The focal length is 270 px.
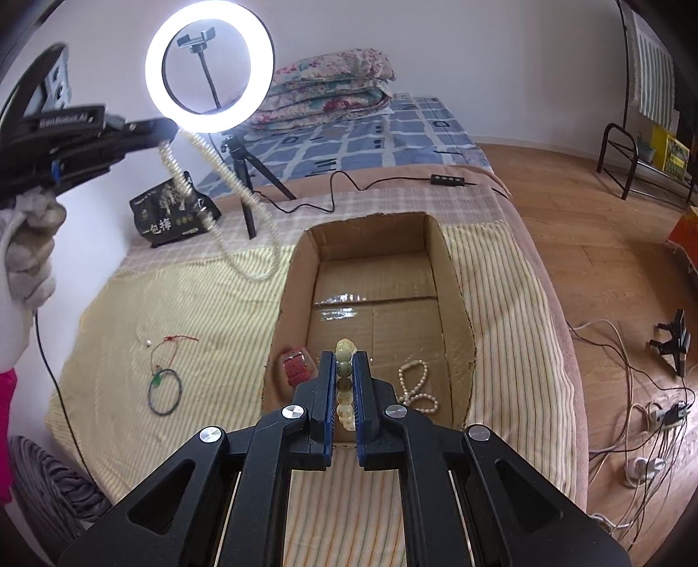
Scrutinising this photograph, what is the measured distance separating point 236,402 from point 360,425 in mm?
254

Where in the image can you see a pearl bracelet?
[415, 384]

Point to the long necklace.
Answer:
(227, 192)

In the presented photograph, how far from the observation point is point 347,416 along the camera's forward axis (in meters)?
0.12

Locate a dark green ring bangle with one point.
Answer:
[163, 390]

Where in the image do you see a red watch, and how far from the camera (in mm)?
(296, 366), 222 mm

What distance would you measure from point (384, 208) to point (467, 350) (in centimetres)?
31.5

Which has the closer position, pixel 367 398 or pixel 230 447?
pixel 230 447

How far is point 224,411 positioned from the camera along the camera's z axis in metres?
0.27

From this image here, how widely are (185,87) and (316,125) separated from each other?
0.61m

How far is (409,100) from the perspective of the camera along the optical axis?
113.5 cm

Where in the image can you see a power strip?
(655, 414)

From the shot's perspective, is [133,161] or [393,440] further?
[133,161]

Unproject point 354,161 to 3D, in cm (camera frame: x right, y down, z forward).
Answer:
(3.0, -34.3, 65.6)

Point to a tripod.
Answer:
(243,161)

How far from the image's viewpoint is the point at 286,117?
988 millimetres

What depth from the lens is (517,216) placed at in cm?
40.1

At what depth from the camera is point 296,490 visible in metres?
0.20

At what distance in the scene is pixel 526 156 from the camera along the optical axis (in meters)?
1.17

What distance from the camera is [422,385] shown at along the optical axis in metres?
0.24

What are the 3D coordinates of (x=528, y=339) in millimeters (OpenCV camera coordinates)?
(204, 55, 243)

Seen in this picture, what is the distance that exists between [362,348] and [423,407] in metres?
0.09
